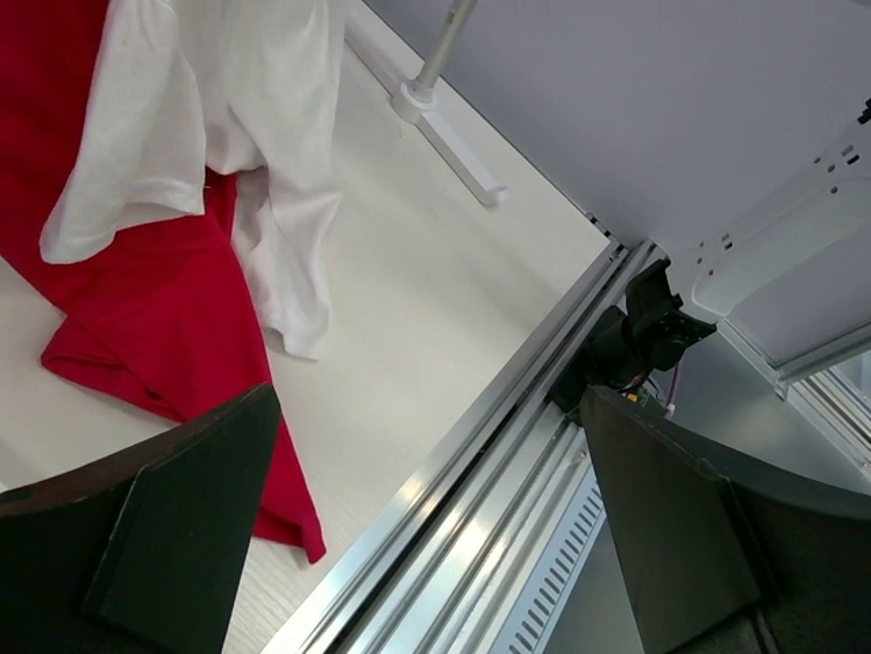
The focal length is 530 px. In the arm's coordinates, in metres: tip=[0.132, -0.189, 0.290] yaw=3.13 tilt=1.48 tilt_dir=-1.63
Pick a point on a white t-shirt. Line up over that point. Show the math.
White t-shirt: pixel (225, 85)
Where the gripper would land: (246, 573)
Error right in the image ≈ -0.104 m
Error up in the image ≈ 0.303 m
Image right, in the arm's axes = (cos(yaw), sin(yaw)) = (cos(3.13), sin(3.13)) = (-1.000, 0.012)
Image up, in the arm's axes = (-sin(yaw), cos(yaw)) = (-0.012, -1.000)
Move = error right · image right + error up · image up = -0.104 · (-1.000, 0.012) + 0.303 · (-0.012, -1.000) = (0.100, -0.304) m
Goal = tip + move = (0.132, -0.189) + (0.100, -0.304) = (0.232, -0.493) m
Distance to move = √(0.100² + (-0.304)²) = 0.320 m
Already lined up (within 0.02 m)? 0.320 ≥ 0.02, so no
